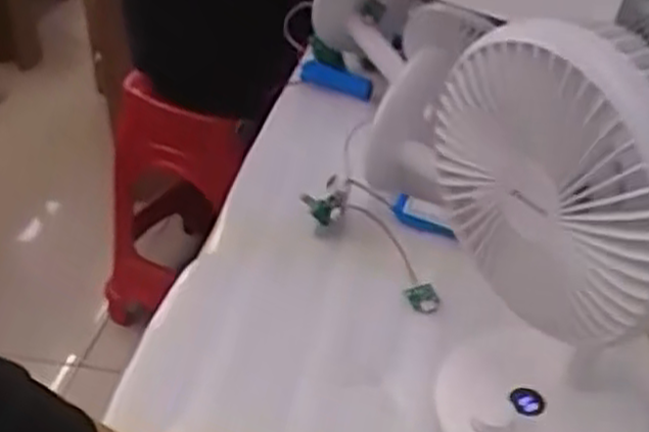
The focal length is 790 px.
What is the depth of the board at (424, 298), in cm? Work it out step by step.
Endpoints: (416, 285), (430, 313)
Real span ~ 2.0 cm
Apparent span = sqrt((430 - 416)**2 + (313 - 285)**2) = 31 px
Depth = focal length * real span / apparent span = 790 * 2.0 / 31 = 51.0 cm
